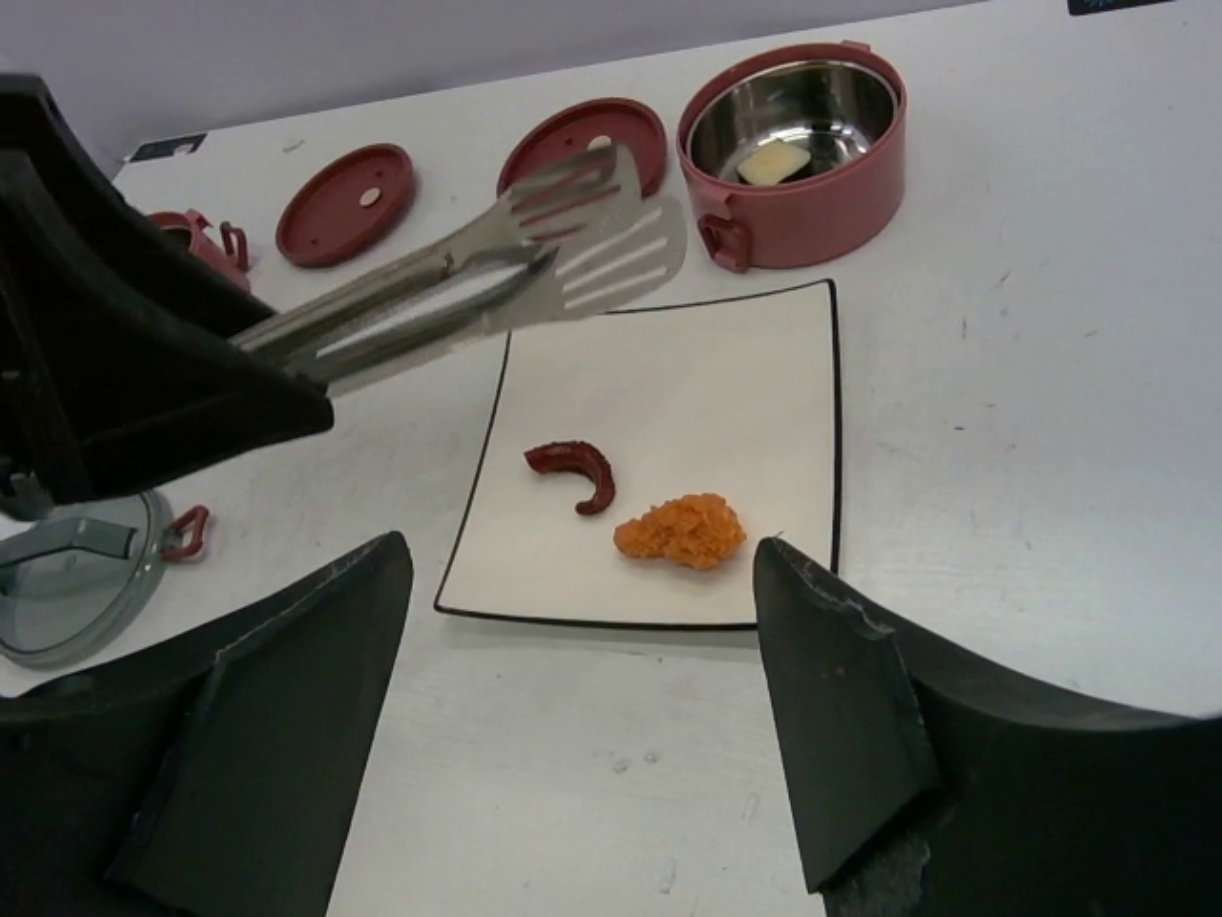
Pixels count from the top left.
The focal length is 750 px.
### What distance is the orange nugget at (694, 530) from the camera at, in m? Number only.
0.370

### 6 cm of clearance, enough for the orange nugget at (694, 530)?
Yes.

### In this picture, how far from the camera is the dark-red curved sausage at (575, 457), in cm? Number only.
44.0

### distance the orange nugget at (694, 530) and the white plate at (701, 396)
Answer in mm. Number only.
110

